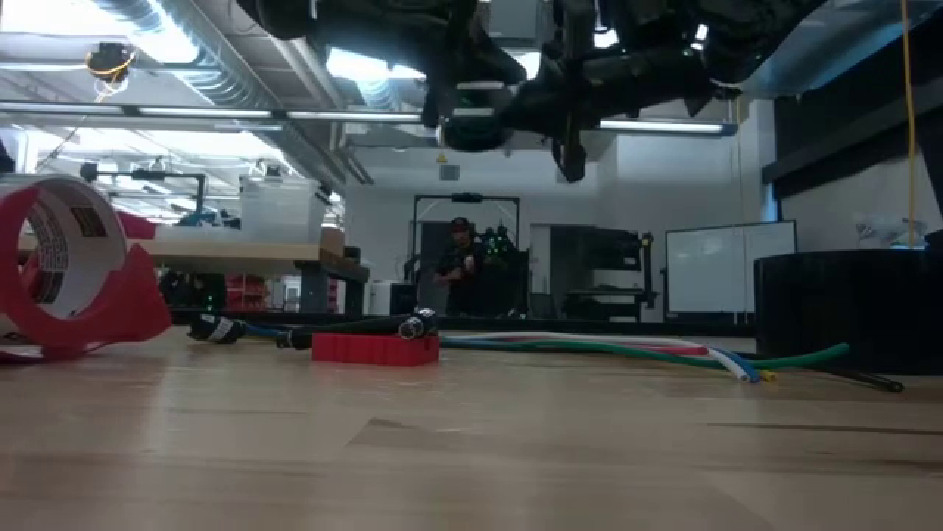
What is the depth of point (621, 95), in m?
0.451
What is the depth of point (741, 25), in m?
0.421
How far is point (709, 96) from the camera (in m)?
0.454
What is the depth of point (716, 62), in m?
0.459
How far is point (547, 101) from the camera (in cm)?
43.9
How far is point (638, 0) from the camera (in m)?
0.465
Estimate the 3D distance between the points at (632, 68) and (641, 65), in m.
0.010
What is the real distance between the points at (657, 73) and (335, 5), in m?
0.309
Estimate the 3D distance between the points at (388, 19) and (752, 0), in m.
0.329
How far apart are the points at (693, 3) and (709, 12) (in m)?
0.018
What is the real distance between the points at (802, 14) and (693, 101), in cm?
11.6
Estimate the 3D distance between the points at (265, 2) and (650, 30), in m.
0.361
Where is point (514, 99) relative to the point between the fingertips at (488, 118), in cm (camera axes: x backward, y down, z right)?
0.7, -1.6, 2.5
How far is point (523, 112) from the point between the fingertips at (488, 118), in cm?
3.5
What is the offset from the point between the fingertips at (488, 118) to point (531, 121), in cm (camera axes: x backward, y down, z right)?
0.6, 0.5, 4.0
